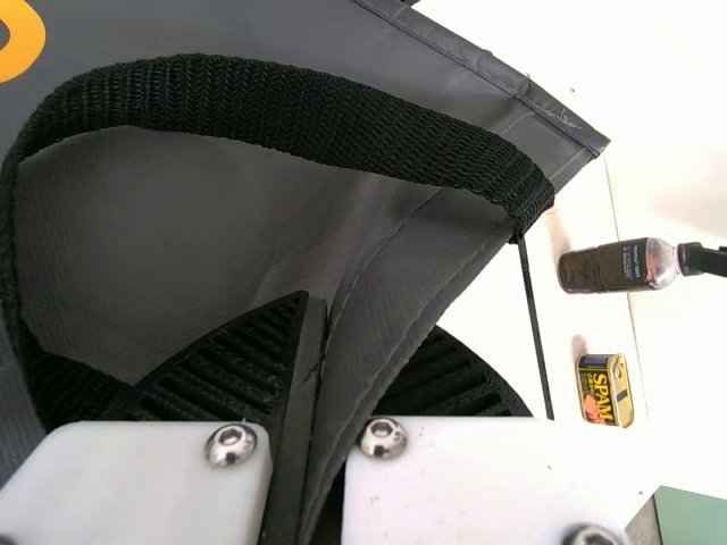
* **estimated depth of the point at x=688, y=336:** 0.685 m.
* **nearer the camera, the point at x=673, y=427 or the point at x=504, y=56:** The point at x=504, y=56.
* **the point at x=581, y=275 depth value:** 0.598 m.
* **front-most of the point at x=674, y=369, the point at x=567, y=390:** The point at x=567, y=390.
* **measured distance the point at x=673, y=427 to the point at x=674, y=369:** 0.099 m.
